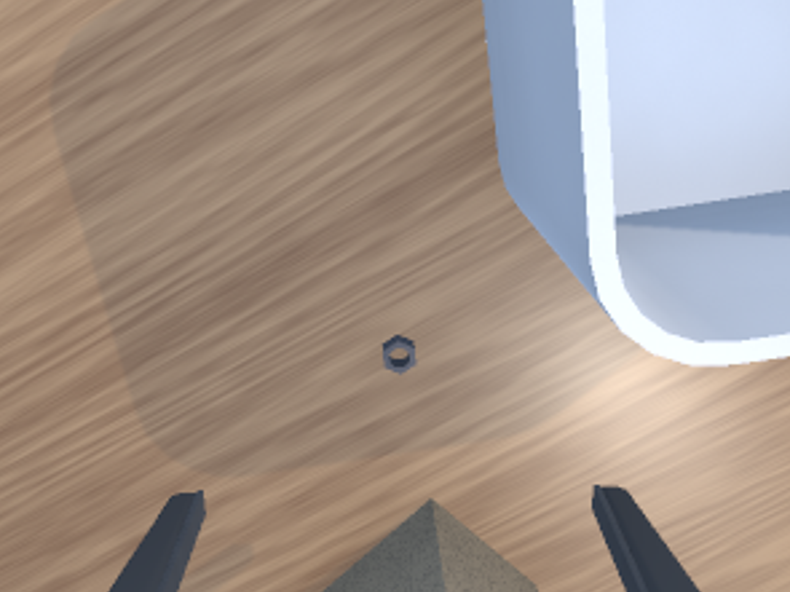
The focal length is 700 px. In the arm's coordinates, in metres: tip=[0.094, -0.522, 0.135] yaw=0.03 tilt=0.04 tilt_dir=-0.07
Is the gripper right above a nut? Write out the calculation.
Nut: pixel (400, 362)
Going straight down, the gripper lands at: (386, 357)
Error right in the image ≈ 0.004 m
Error up in the image ≈ -0.003 m
Image right, in the arm's axes = (cos(yaw), sin(yaw)) = (cos(0.03), sin(0.03)) = (1.000, 0.030)
Image up, in the arm's axes = (-sin(yaw), cos(yaw)) = (-0.030, 1.000)
Move = error right × image right + error up × image up = 0.004 × (1.000, 0.030) + (-0.003) × (-0.030, 1.000) = (0.004, -0.003) m
Target = tip + move = (0.094, -0.522) + (0.004, -0.003) = (0.098, -0.525) m
Length of the move = √(0.004² + (-0.003)²) = 0.005 m
Lined up (within 0.02 m)? 0.005 < 0.02, so yes
